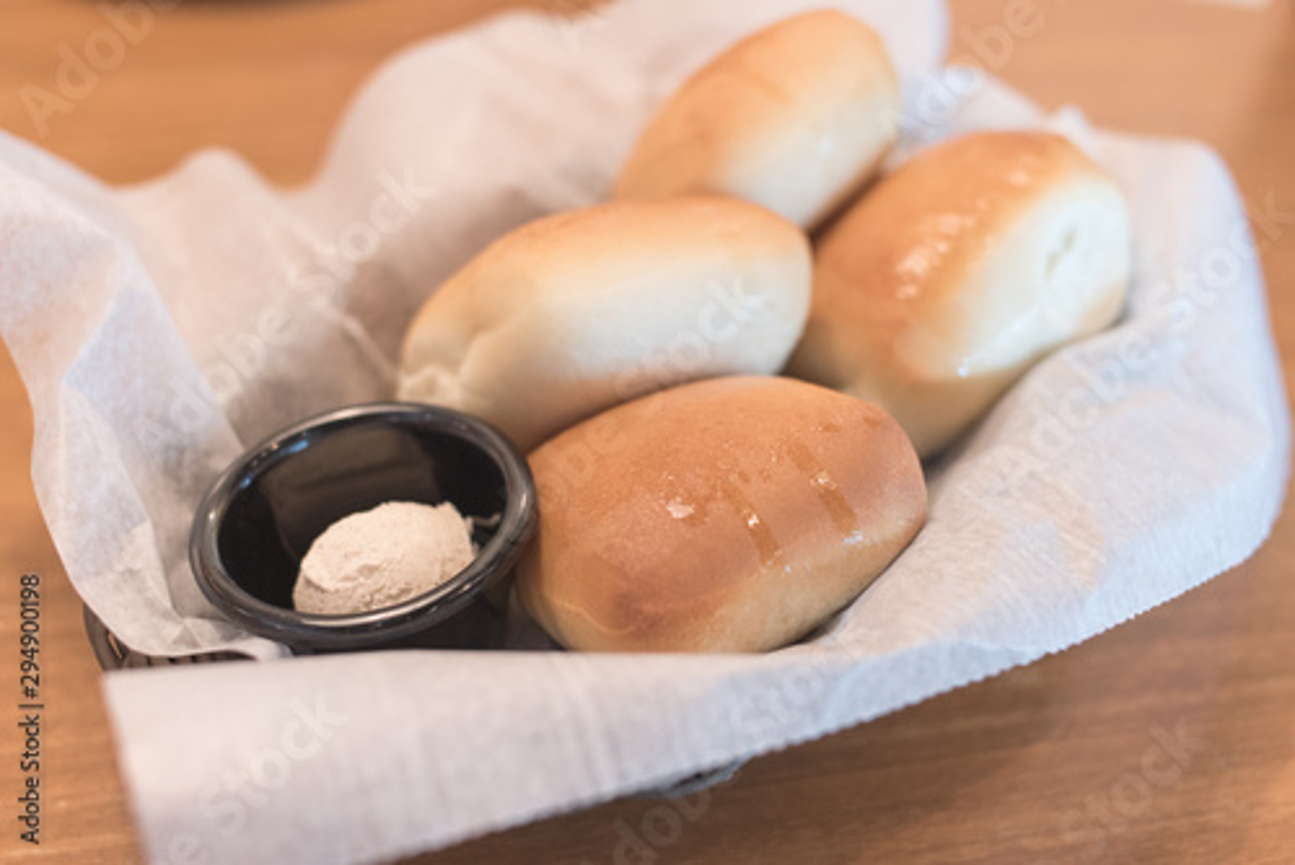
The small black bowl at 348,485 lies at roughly 32.9 centimeters from the camera.
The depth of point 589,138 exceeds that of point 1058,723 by 10.9 centimeters.
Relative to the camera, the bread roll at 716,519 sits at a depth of 29.1 centimeters.
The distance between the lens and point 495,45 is 44.8 centimeters.
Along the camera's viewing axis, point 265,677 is 25.0 centimeters out.
